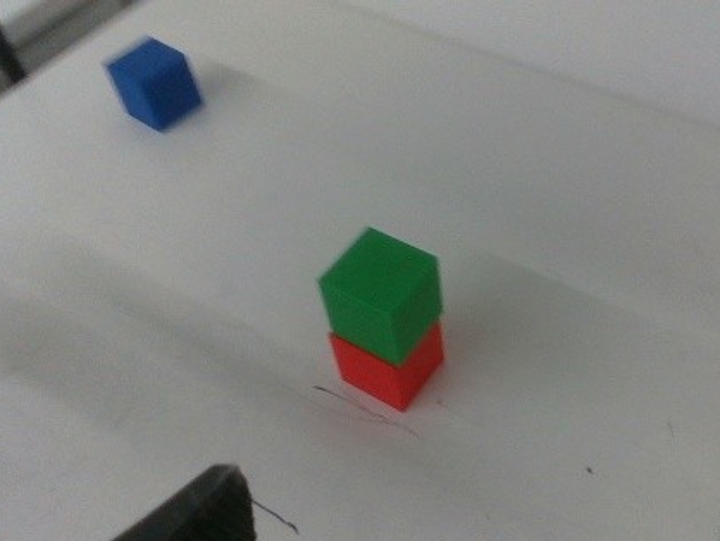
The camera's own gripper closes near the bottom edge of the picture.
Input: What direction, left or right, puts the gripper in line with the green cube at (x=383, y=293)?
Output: left
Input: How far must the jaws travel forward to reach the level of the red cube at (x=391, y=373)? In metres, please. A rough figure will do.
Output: 0.31 metres ahead.
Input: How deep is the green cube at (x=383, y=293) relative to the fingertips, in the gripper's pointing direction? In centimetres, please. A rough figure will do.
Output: About 28 centimetres, forward only.
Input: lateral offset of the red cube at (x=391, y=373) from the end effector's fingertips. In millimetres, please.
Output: My estimate is 42 millimetres to the left.
